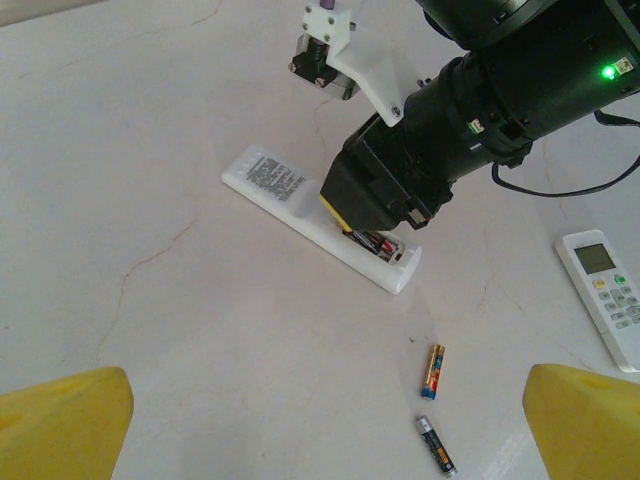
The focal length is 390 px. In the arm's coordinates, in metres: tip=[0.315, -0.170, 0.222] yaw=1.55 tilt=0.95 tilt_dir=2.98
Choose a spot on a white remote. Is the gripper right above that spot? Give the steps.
White remote: at (607, 290)
Where the gripper would land: (270, 427)
Offset right in the image: about 0.302 m
Offset up in the image: about 0.112 m
Image right, in the arm's axes = (cos(yaw), sin(yaw)) = (cos(1.55), sin(1.55)) = (0.021, 1.000)
Image up, in the arm's axes = (-sin(yaw), cos(yaw)) = (-1.000, 0.021)
Move = offset right * image right + offset up * image up = 0.302 * (0.021, 1.000) + 0.112 * (-1.000, 0.021) = (-0.106, 0.304) m
New position = tip + move = (0.315, -0.170) + (-0.106, 0.304) = (0.209, 0.134) m
Length of the move = sqrt((-0.106)^2 + 0.304^2) = 0.322 m
Lined up (within 0.02 m)? 0.322 >= 0.02, so no
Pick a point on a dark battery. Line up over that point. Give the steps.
Dark battery: at (425, 429)
Where the gripper would land: (270, 427)
Offset right in the image: about 0.112 m
Offset up in the image: about -0.002 m
Image right, in the arm's axes = (cos(yaw), sin(yaw)) = (cos(1.55), sin(1.55)) = (0.021, 1.000)
Image up, in the arm's axes = (-sin(yaw), cos(yaw)) = (-1.000, 0.021)
Move = offset right * image right + offset up * image up = 0.112 * (0.021, 1.000) + (-0.002) * (-1.000, 0.021) = (0.004, 0.112) m
New position = tip + move = (0.315, -0.170) + (0.004, 0.112) = (0.319, -0.058) m
Length of the move = sqrt(0.004^2 + 0.112^2) = 0.112 m
Lined up before moving (within 0.02 m)? 0.112 >= 0.02, so no
